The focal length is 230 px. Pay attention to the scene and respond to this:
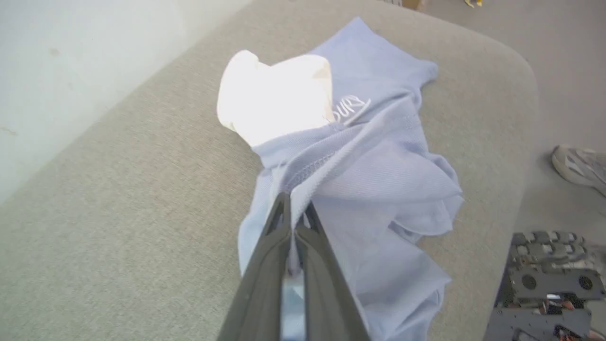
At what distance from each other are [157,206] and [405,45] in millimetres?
381

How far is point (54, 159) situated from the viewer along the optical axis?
276 mm

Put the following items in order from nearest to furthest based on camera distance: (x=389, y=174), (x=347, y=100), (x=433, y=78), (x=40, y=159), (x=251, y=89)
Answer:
(x=389, y=174) < (x=251, y=89) < (x=347, y=100) < (x=433, y=78) < (x=40, y=159)

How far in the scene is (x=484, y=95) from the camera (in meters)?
0.295

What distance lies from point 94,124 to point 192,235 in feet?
0.766

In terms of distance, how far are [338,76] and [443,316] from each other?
26.0 centimetres

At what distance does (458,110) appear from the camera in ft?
0.920

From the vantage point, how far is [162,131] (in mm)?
273

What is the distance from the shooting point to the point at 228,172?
23.6cm

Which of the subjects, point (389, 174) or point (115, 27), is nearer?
point (389, 174)

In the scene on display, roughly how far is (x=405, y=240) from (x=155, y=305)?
20.2 centimetres

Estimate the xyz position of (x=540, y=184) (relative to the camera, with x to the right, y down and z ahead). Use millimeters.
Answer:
(729, 61, 677)

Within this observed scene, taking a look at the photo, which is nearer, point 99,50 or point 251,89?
point 251,89

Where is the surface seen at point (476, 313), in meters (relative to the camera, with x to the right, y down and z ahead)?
(0.146, 0.124, 0.187)

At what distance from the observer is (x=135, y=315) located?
0.175 meters

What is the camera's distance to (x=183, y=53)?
366 millimetres

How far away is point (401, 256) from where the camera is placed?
0.171m

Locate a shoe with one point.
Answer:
(580, 166)

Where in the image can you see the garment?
[378, 166]
